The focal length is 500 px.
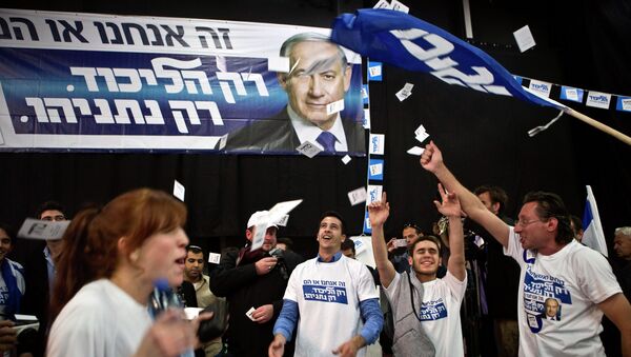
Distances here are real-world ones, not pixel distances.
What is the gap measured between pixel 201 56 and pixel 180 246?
5.39 m

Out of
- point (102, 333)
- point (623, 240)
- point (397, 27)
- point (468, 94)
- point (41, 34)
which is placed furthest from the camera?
point (468, 94)

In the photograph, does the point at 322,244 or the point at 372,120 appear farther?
the point at 372,120

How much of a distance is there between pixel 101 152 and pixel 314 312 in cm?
400

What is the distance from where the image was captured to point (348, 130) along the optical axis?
6691 mm

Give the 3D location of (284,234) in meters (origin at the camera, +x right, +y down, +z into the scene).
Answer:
(-0.39, 0.71, 6.40)

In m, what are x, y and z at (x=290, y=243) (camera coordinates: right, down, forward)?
(-0.28, 0.75, 5.77)

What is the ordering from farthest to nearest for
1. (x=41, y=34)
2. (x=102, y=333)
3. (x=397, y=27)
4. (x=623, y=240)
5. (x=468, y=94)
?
(x=468, y=94) → (x=41, y=34) → (x=623, y=240) → (x=397, y=27) → (x=102, y=333)

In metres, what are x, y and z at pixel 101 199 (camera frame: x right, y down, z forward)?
(-2.59, 0.25, 6.11)

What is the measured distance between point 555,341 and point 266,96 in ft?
15.4

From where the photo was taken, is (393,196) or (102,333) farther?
(393,196)

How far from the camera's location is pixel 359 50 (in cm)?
282

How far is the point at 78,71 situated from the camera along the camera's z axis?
241 inches

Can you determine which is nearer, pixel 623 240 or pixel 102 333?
pixel 102 333

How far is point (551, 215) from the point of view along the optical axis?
293cm

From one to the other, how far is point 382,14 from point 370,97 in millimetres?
4315

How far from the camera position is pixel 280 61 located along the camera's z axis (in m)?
6.61

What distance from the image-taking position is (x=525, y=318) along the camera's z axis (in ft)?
9.75

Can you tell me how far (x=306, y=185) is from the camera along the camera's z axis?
661 cm

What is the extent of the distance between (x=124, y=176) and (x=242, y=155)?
1.46 metres

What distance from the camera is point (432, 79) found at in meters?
7.31

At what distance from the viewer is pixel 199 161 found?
20.9 feet

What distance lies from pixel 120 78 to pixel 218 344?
3.45 m
